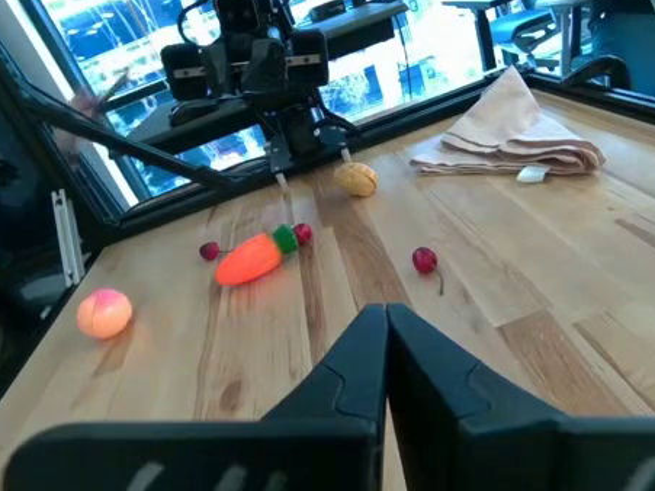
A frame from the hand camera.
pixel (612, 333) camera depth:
11.0 in
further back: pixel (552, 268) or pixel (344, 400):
pixel (552, 268)
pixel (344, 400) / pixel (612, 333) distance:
10.9 in
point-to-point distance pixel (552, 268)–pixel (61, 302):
23.4 in
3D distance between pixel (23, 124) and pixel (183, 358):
19.2 in
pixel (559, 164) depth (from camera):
18.7 in
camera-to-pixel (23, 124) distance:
26.4 in
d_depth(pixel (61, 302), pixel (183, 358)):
9.2 in
